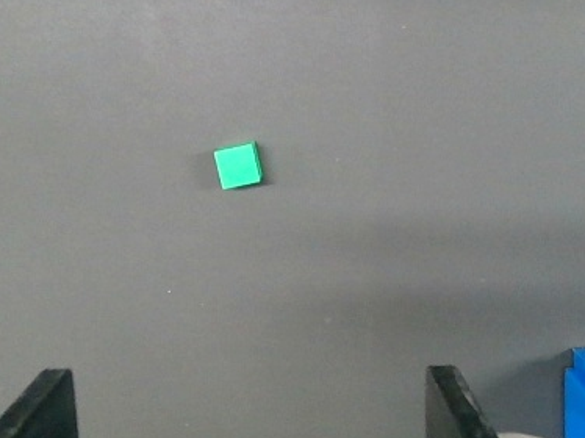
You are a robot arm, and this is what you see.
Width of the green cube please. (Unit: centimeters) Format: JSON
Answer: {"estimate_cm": 4.0}
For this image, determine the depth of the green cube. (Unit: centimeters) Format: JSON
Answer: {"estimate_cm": 56.6}
